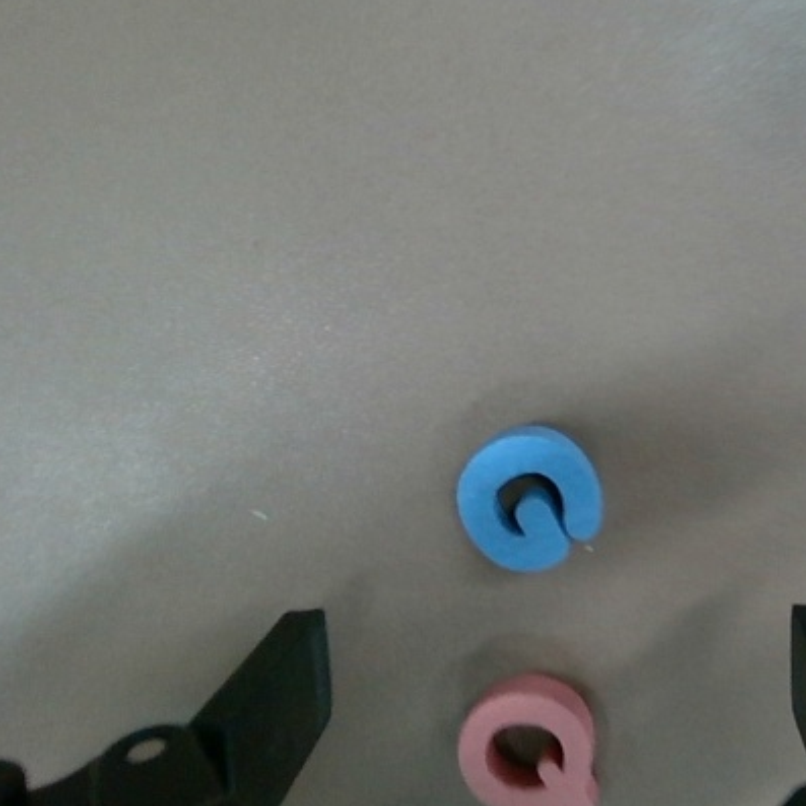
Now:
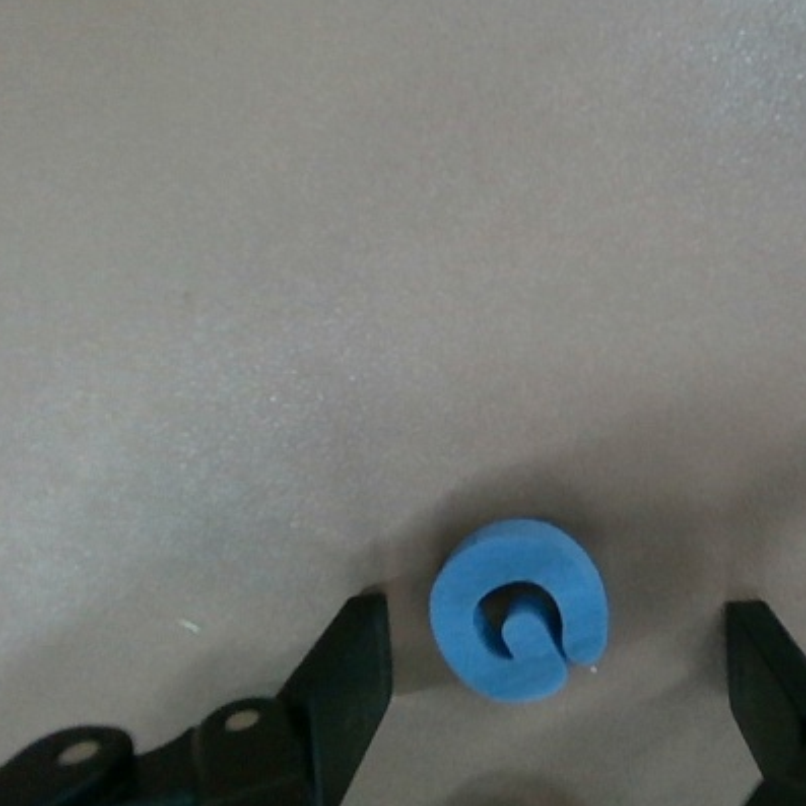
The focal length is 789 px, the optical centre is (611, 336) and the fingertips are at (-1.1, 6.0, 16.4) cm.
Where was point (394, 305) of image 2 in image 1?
[427, 251]
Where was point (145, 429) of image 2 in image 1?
[222, 353]
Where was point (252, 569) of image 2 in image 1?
[311, 468]
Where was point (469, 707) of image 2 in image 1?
[489, 575]
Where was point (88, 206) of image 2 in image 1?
[174, 170]
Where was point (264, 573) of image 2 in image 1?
[321, 471]
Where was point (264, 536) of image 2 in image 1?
[320, 441]
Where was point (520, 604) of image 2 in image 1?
[530, 492]
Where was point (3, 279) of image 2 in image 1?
[104, 230]
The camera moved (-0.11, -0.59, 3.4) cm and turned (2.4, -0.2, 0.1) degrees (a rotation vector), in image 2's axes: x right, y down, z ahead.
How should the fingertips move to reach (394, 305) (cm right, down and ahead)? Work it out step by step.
Same point in image 1: (427, 251)
Lens distortion: small
Corrected for the turn = (427, 251) rotated by (-2.4, 0.2, -0.1) degrees = (430, 285)
Disparity in x = 430 - 394 = 36 px
Pixels from centre = 430 - 611 = -181 px
Depth = (focal length × move right - pixels from centre × move ahead) / disparity = (789 × (-0.11) - (-181) × 3.4) / 36 = (-86.79 - (-615.4)) / 36 = 528.61 / 36 = 14.7 cm
Right of the camera = (x - centre x) × depth / focal length = (394 - 611) × 14.7 / 789 = -4.0 cm
Down from the camera = (y - centre y) × depth / focal length = (305 - 336) × 14.7 / 789 = -0.6 cm
From the fingertips = (right, down, depth) - fingertips = (-4.0, -0.6, 14.7) - (-1.1, 6.0, 16.4) = (-2.9, -6.6, -1.7) cm
Between the fingers? no
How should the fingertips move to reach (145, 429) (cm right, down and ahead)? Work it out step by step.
Same point in image 1: (222, 353)
Lens distortion: small
Corrected for the turn = (222, 353) rotated by (-2.4, 0.2, -0.1) degrees = (225, 387)
Disparity in x = 225 - 145 = 80 px
Pixels from centre = 225 - 611 = -386 px
Depth = (focal length × move right - pixels from centre × move ahead) / disparity = (789 × (-0.11) - (-386) × 3.4) / 80 = (-86.79 - (-1312.4)) / 80 = 1225.61 / 80 = 15.3 cm
Right of the camera = (x - centre x) × depth / focal length = (145 - 611) × 15.3 / 789 = -9.0 cm
Down from the camera = (y - centre y) × depth / focal length = (429 - 336) × 15.3 / 789 = 1.8 cm
From the fingertips = (right, down, depth) - fingertips = (-9.0, 1.8, 15.3) - (-1.1, 6.0, 16.4) = (-7.9, -4.2, -1.1) cm
Between the fingers? no
